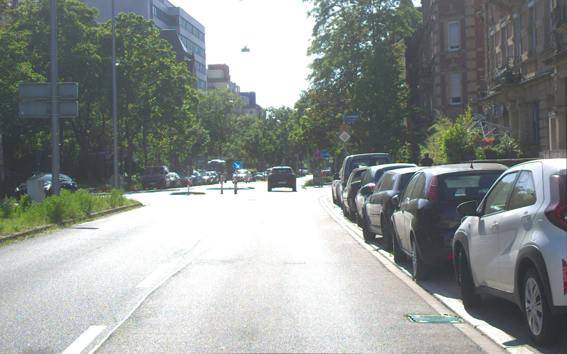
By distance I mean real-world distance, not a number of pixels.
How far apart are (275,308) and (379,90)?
6964cm

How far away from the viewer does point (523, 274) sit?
8624 millimetres

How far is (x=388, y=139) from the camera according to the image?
7911cm

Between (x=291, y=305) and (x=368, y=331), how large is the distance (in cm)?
192

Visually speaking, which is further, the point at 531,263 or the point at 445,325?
the point at 445,325

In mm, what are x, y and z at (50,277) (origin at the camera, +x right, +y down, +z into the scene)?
(-3120, 1403, 13670)

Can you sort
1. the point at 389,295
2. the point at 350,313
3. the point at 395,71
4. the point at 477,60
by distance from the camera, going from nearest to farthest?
the point at 350,313 < the point at 389,295 < the point at 477,60 < the point at 395,71

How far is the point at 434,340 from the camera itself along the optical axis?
30.0 feet

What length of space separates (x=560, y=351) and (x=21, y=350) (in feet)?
14.6

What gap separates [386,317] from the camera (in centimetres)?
1046

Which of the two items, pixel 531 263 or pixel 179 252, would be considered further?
pixel 179 252

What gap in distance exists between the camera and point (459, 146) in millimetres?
38580

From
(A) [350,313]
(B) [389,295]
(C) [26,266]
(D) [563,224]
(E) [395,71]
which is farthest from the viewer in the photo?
(E) [395,71]

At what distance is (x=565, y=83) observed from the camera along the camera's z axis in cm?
3071

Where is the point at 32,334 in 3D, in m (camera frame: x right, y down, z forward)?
(-2.25, 1.45, 9.16)

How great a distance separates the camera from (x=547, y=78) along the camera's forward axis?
36.9 m

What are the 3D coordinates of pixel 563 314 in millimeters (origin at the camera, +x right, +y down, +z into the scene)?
(2169, 1080, 7783)

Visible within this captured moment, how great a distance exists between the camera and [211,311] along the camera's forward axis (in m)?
10.9

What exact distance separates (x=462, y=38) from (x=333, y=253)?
5183cm

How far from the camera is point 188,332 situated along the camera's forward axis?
9379 mm

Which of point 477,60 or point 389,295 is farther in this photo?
point 477,60

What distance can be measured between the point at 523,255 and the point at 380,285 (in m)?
4.68

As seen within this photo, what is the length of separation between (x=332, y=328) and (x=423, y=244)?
3.77 meters
